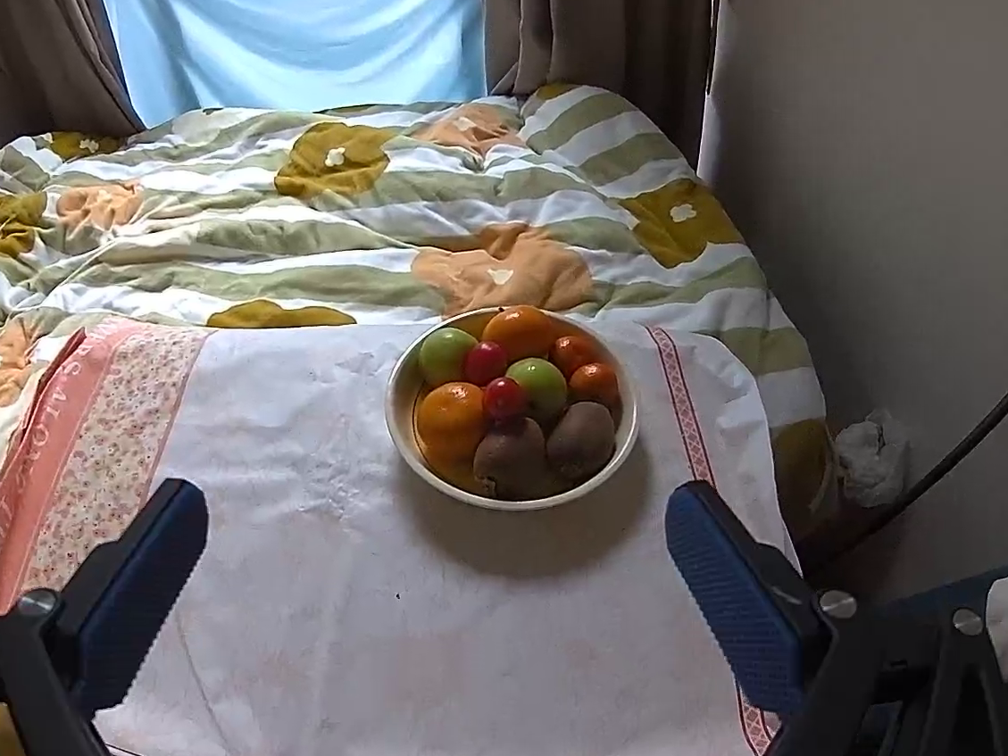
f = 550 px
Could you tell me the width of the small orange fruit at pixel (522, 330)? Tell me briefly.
About 5.4cm, judging by the image.
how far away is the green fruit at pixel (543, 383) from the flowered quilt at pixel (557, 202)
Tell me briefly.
They're about 60.6cm apart.
